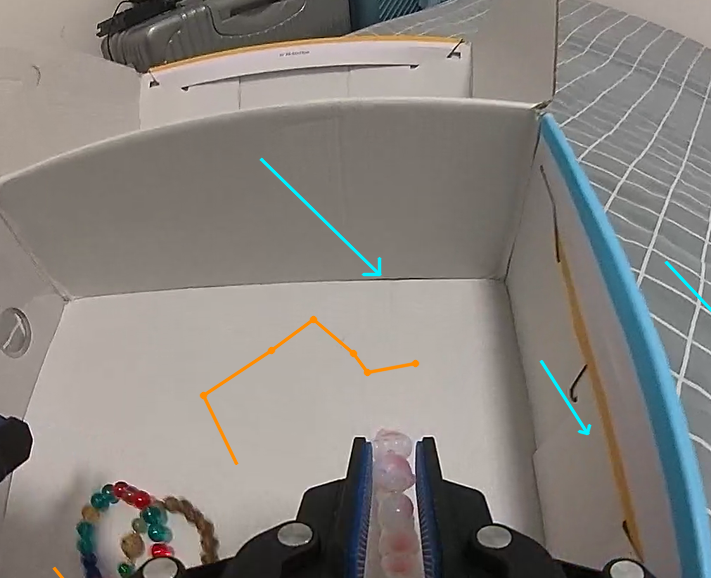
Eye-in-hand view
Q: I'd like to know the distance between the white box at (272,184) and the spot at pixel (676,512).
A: ~21.2 cm
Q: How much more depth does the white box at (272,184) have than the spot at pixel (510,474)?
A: ~3.4 cm
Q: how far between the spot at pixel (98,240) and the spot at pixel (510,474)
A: ~27.3 cm
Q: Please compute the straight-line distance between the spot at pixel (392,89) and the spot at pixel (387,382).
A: ~28.8 cm
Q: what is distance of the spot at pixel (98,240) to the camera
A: ~24.2 cm
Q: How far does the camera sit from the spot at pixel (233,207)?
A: ~22.5 cm
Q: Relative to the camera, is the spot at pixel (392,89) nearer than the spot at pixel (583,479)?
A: Nope
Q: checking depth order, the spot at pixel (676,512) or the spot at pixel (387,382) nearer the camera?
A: The spot at pixel (676,512)
